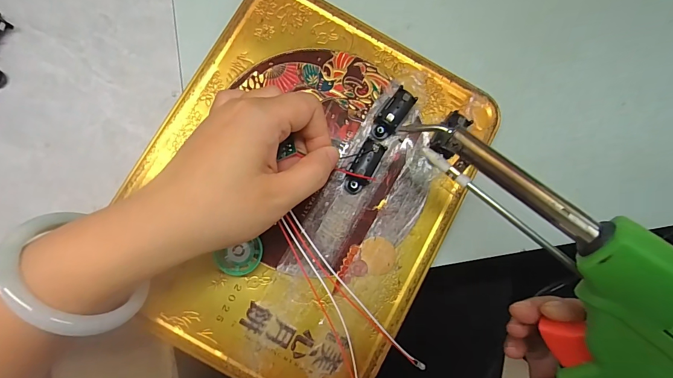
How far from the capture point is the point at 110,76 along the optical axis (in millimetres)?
237

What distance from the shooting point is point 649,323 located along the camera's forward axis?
147mm

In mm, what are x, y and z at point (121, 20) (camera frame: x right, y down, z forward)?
(-147, -116, 241)

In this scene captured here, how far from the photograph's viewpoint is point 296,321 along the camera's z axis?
21.4cm

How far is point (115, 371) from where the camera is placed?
73.9 centimetres

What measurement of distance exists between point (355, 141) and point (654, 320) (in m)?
0.169

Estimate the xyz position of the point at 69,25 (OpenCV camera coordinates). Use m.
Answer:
(-0.181, -0.111, 0.239)

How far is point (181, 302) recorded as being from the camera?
0.213m

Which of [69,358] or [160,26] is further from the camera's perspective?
[69,358]

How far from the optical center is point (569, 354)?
0.584 ft

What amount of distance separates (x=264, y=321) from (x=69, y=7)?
24.8cm

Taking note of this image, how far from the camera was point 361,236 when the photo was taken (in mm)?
223

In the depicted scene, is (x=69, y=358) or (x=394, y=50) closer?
(x=394, y=50)

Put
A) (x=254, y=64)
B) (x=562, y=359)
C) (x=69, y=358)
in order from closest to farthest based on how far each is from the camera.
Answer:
(x=562, y=359), (x=254, y=64), (x=69, y=358)

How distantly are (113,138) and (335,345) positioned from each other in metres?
0.198

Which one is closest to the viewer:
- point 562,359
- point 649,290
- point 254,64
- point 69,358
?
point 649,290

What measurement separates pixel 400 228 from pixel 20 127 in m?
0.258

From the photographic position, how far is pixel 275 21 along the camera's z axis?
23.6cm

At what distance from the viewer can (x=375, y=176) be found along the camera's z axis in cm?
22.7

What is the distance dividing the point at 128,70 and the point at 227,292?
16.2 centimetres

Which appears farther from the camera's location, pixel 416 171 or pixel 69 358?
pixel 69 358

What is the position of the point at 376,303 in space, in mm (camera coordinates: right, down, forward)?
(25, 72, 220)

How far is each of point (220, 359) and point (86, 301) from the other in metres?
0.084
